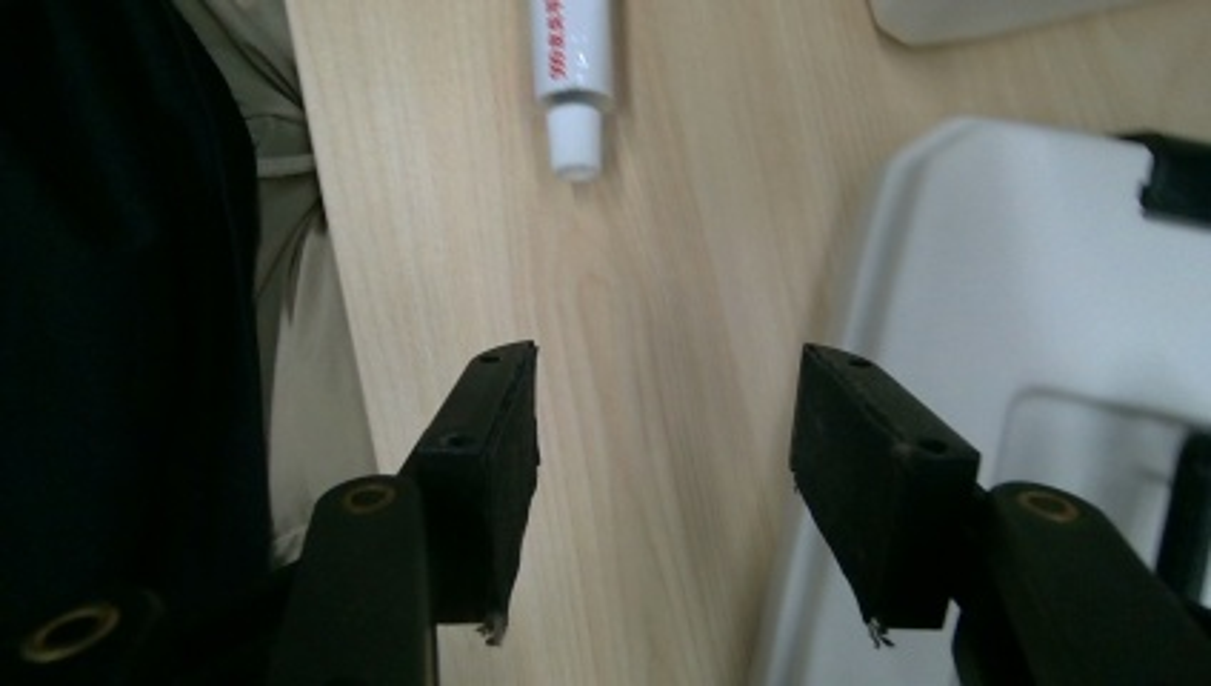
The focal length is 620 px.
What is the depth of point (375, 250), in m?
0.18
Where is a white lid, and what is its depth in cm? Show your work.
Position in the image: (572, 118)
Opposite edges: (575, 104), (575, 181)
Apparent size = 181 - 104 = 77 px
Real size ~ 1.9 cm
Distance from the camera = focal length * real size / apparent size = 620 * 1.9 / 77 = 15.3 cm
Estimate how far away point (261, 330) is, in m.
0.26
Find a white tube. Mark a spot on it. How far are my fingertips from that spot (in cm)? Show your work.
Where the fingertips would meet: at (653, 378), depth ~ 11.2 cm
White tube: at (572, 70), depth ~ 15.8 cm
Ahead = object depth - fingertip depth = 15.8 - 11.2 = 4.6 cm
Right of the fingertips ~ -1.7 cm
Down from the fingertips ~ -7.6 cm
Distance = sqrt(ahead**2 + right**2 + down**2) = sqrt(4.6**2 + (-1.7)**2 + (-7.6)**2) = 9.0 cm
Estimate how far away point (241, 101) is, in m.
0.27
